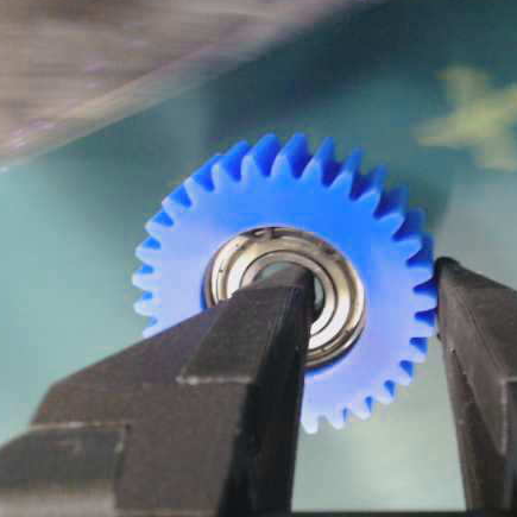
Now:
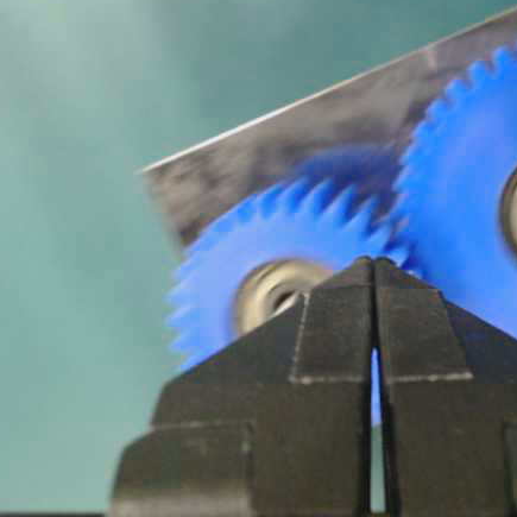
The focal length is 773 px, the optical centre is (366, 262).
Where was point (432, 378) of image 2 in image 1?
on the gripper
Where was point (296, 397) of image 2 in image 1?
on the gripper
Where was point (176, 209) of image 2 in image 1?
out of view
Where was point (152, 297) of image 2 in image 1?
out of view
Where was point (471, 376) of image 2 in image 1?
on the gripper
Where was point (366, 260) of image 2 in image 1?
moved
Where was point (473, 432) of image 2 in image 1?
on the gripper
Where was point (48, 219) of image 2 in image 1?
out of view
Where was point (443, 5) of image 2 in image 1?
out of view
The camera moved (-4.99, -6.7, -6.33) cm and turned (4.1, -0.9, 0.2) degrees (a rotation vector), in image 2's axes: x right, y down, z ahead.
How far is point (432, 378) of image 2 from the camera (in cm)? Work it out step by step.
Same point in image 1: it moves with the camera, so can't triangulate
Estimated depth ~ 9.4 cm
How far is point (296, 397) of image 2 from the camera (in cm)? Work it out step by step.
Same point in image 1: it moves with the camera, so can't triangulate
Estimated depth ~ 8.8 cm
